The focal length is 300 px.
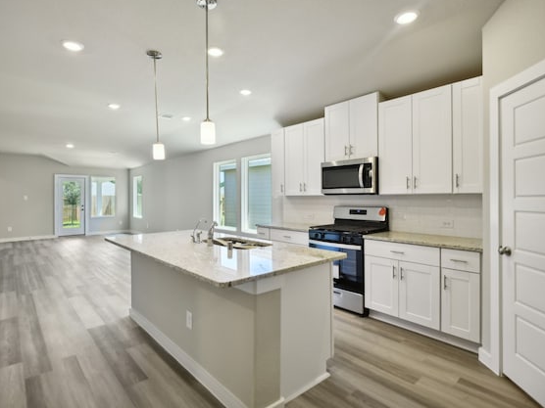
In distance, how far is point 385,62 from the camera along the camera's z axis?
275 centimetres

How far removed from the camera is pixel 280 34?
2291 mm

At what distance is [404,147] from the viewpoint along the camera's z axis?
3.15 meters

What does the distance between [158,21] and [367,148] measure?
2390mm

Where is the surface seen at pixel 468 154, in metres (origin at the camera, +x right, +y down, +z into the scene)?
(1.71, -0.44, 2.76)

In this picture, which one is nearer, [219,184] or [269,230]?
[269,230]

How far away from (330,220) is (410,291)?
1.54m

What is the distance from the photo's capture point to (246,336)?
1726 mm

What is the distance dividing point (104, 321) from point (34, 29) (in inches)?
105

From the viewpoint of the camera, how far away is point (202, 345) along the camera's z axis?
2098 mm

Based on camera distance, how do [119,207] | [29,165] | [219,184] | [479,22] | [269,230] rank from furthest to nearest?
1. [119,207]
2. [29,165]
3. [219,184]
4. [269,230]
5. [479,22]

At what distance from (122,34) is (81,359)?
8.32ft

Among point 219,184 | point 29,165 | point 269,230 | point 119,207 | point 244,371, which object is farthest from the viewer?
point 119,207

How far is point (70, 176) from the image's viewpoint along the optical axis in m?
9.16

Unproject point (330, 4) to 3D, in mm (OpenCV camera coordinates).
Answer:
(367, -1274, 1948)

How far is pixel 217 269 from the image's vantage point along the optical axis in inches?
65.2

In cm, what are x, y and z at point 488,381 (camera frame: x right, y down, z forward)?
(146, 121, 216)

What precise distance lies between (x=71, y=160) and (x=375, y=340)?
30.7 ft

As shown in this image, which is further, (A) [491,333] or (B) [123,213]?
(B) [123,213]

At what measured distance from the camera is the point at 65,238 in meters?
8.82

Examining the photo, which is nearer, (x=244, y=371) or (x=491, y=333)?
(x=244, y=371)

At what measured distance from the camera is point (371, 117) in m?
3.39

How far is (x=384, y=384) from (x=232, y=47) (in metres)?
2.75
